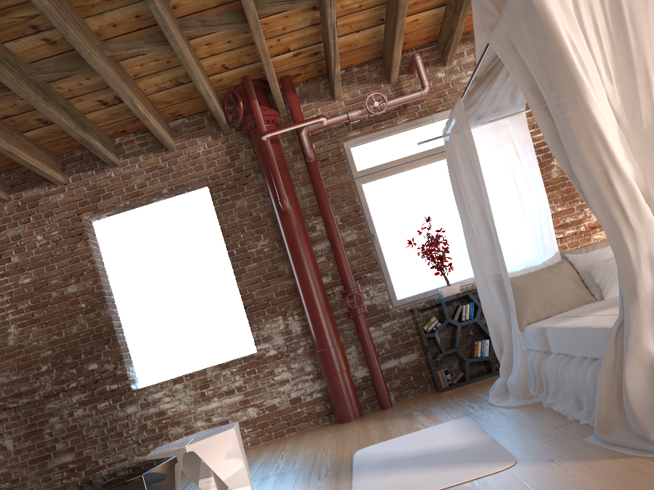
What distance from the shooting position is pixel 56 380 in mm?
6013

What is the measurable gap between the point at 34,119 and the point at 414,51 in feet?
12.0

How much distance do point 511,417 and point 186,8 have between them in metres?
3.72

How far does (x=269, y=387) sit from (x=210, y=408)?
617 mm

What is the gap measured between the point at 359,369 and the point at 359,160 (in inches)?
83.8

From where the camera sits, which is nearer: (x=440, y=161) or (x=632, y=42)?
(x=632, y=42)

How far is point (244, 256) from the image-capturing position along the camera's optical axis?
611 centimetres

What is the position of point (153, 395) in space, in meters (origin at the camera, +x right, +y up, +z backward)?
(-1.71, -1.50, -5.96)

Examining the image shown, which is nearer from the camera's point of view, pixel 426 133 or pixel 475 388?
pixel 475 388

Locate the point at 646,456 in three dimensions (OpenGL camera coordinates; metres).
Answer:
(1.29, -0.84, -2.32)

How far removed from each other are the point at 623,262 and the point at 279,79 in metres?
4.31

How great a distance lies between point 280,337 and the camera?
5981 millimetres

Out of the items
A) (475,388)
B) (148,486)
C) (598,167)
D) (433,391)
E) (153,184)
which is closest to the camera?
(598,167)

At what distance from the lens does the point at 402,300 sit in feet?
19.9

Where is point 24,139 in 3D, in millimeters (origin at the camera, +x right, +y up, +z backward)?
(-2745, 951, -5697)

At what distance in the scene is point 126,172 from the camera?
626 centimetres

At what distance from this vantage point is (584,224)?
19.8 feet

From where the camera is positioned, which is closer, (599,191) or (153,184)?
(599,191)

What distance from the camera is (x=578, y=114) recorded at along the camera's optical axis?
2.60 meters

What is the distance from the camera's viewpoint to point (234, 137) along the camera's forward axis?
6.27 m

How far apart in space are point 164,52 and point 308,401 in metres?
3.40

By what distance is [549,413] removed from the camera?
11.6 ft

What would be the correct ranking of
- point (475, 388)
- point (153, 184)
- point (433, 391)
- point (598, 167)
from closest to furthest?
point (598, 167) < point (475, 388) < point (433, 391) < point (153, 184)
